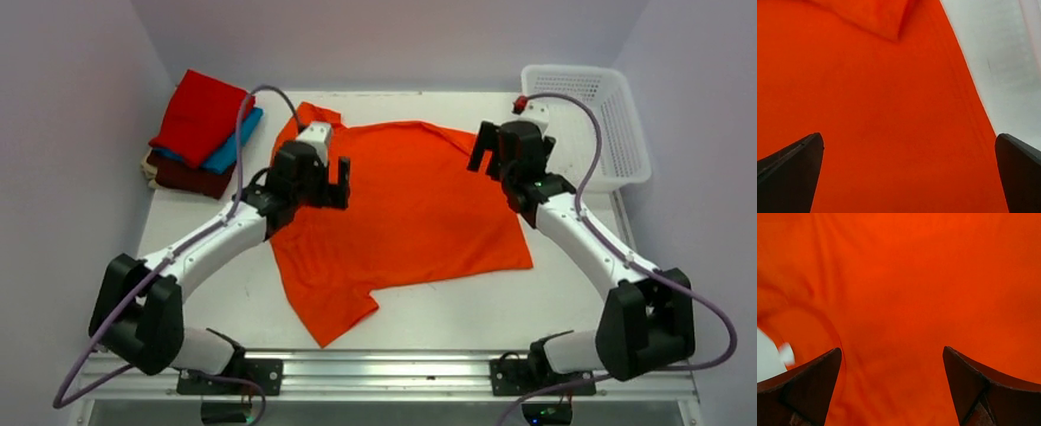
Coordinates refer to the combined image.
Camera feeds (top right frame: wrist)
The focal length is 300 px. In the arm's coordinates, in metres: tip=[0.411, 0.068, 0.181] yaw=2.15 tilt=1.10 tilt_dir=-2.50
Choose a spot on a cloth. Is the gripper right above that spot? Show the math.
Cloth: at (898, 8)
Going straight down, the gripper lands at: (931, 157)
Offset right in the picture ≈ -0.033 m
Offset up in the picture ≈ 0.161 m
Picture right, in the arm's axes = (cos(yaw), sin(yaw)) = (cos(2.15), sin(2.15)) = (-0.547, 0.837)
Picture up, in the arm's axes = (-sin(yaw), cos(yaw)) = (-0.837, -0.547)
Move = offset right * picture right + offset up * picture up = -0.033 * (-0.547, 0.837) + 0.161 * (-0.837, -0.547) = (-0.117, -0.116) m
Goal = tip + move = (0.411, 0.068) + (-0.117, -0.116) = (0.294, -0.048) m
Distance to move = sqrt((-0.117)^2 + (-0.116)^2) = 0.165 m
Lined up (within 0.02 m)? 0.165 >= 0.02, so no
